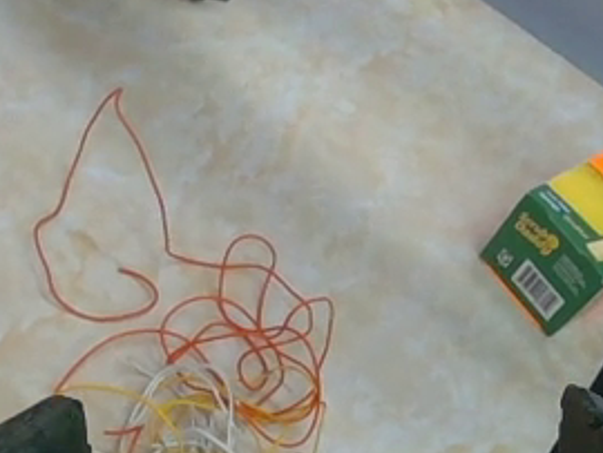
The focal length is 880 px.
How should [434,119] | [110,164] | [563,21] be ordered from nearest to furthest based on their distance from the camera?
[110,164] → [434,119] → [563,21]

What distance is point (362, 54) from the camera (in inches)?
26.09

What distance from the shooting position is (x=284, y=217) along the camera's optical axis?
544 mm

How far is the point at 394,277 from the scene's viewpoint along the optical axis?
538 millimetres

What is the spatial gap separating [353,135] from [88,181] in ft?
0.613

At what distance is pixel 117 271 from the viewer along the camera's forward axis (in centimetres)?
48.7

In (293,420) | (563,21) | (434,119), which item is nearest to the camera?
(293,420)

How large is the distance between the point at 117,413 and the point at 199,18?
0.315 m

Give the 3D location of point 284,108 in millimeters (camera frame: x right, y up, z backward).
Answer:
(-11, 80, -604)

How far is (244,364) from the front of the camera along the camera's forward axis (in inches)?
18.57

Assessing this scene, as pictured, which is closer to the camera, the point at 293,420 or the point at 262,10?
the point at 293,420

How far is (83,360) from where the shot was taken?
44.7 cm

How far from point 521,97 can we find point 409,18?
108mm

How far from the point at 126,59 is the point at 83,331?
0.212 m

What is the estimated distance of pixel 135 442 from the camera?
0.427m

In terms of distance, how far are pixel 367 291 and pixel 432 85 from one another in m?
0.206

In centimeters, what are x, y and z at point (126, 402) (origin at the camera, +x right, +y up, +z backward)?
(-8.9, -9.0, -43.9)

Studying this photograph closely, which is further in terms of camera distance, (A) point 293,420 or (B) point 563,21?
(B) point 563,21

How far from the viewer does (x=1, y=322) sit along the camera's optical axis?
44.8 centimetres

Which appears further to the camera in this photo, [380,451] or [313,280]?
[313,280]

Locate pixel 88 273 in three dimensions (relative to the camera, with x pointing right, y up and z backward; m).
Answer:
(-0.117, -0.026, -0.481)

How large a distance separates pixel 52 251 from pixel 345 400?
0.181m

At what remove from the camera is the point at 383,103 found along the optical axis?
634 millimetres
